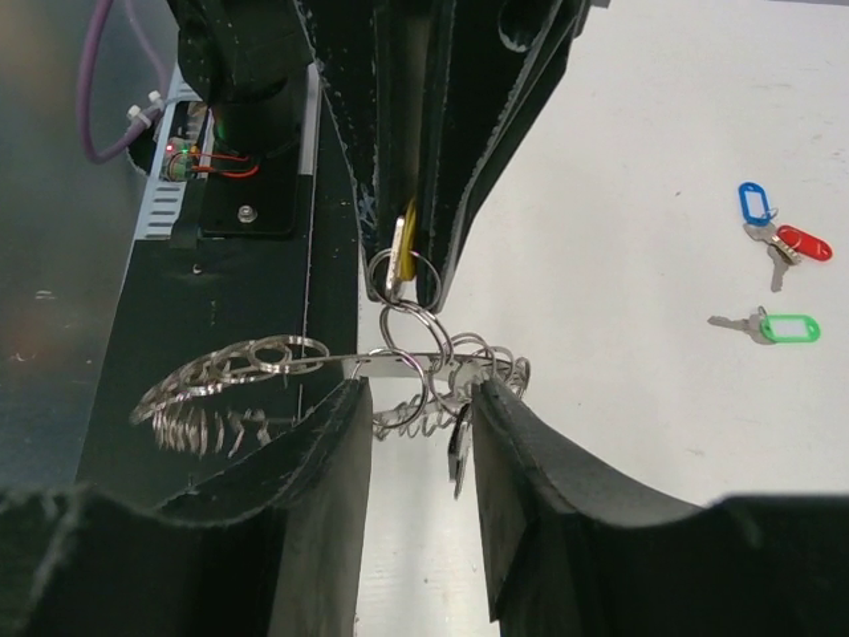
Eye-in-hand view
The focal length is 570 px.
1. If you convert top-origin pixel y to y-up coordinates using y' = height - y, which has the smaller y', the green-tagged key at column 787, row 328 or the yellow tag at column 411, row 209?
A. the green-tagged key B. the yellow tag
A
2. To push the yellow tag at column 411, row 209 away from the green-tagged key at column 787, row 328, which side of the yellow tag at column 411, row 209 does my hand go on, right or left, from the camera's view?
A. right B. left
A
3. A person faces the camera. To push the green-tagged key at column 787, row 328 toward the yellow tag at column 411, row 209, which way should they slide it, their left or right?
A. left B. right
B
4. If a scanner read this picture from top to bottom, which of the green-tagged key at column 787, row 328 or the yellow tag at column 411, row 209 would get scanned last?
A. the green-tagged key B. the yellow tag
A
